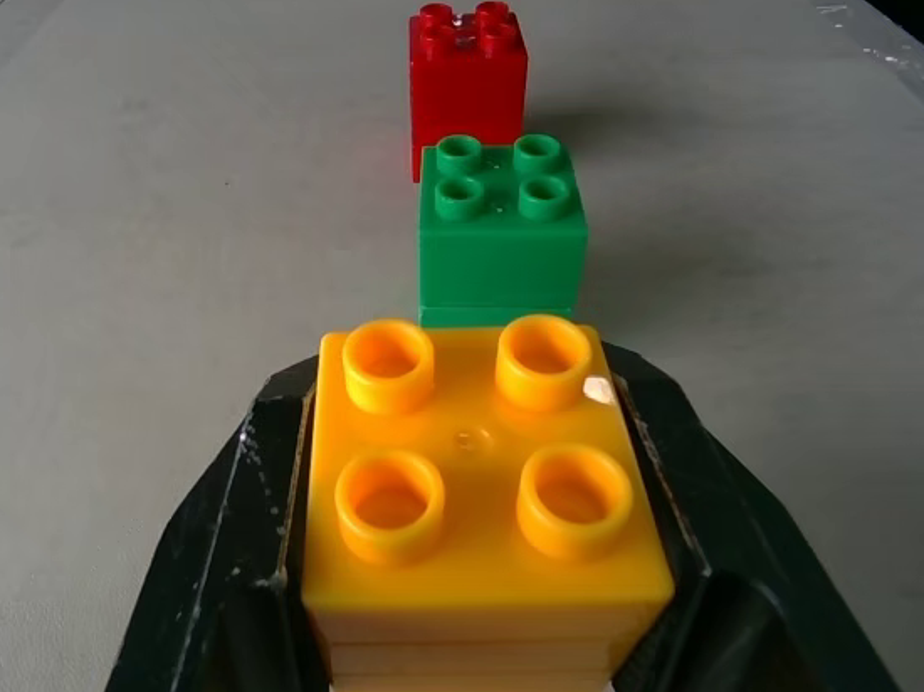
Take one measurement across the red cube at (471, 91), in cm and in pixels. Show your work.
True size ≈ 2.9 cm
Endpoints: (411, 93), (525, 90)
Size in pixels = √((525 - 411)² + (93 - 90)²) = 114 px
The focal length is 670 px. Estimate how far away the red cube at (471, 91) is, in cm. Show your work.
Distance from the camera = focal length × true size / size in pixels = 670 × 2.9 / 114 = 17.0 cm
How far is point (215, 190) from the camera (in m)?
0.196
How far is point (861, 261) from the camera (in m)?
0.155
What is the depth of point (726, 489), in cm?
6.4
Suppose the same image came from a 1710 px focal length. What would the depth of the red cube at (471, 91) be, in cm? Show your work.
Distance from the camera = focal length × true size / size in pixels = 1710 × 2.9 / 114 = 43.5 cm
